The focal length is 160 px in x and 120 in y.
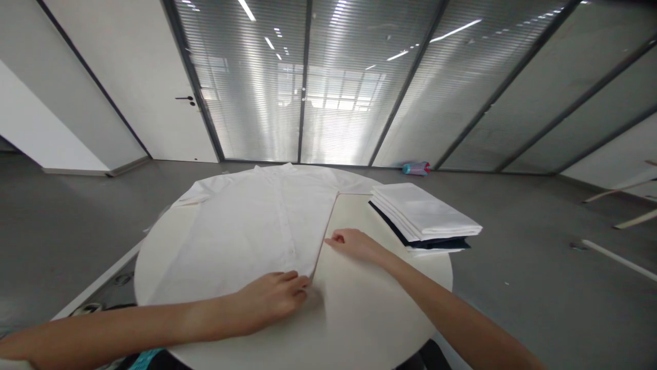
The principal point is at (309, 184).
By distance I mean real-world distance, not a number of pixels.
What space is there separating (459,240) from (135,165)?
3.174m

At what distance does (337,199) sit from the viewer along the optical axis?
1.891 ft

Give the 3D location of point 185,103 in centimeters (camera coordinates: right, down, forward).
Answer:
(-130.2, -113.7, 170.9)

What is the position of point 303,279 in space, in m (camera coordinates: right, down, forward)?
(-0.010, 0.206, 0.268)

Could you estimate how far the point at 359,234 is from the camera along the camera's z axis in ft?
1.175

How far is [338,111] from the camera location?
264.91 inches

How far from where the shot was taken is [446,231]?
1.159 feet

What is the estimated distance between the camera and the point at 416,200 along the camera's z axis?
0.432 m

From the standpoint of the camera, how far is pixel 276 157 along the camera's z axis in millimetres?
5176

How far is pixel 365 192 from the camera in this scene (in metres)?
0.629

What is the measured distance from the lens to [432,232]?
0.347 metres

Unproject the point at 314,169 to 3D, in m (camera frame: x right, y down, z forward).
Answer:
(0.026, -0.100, 0.773)

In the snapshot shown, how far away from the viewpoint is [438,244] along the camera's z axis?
0.391 metres

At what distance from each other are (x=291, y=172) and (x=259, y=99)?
138.13 inches
